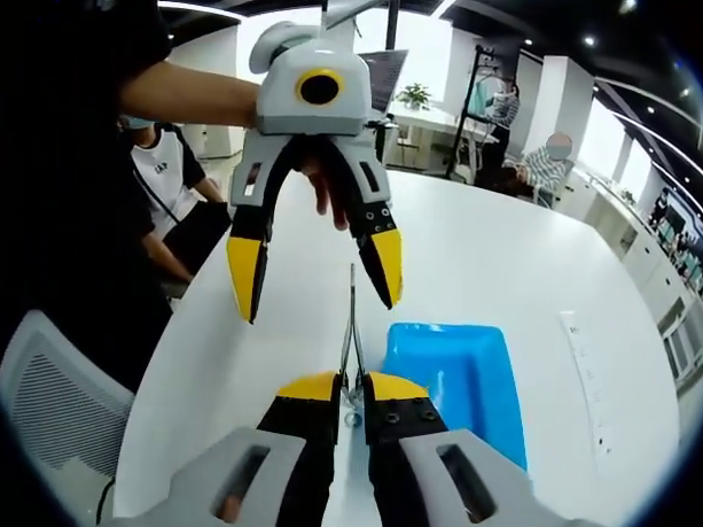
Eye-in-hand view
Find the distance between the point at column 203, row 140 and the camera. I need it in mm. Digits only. 2584
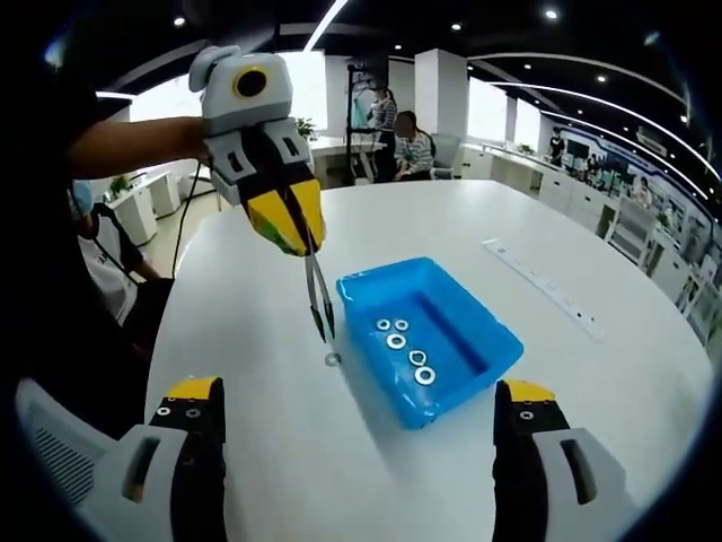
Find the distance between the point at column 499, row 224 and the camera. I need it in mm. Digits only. 518
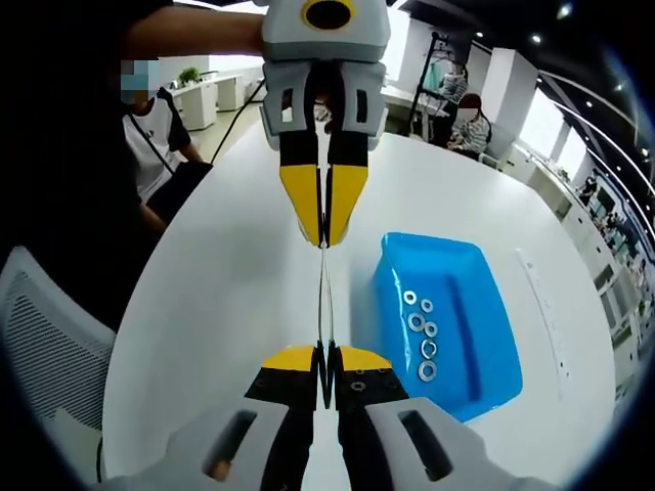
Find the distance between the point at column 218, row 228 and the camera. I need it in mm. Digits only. 242
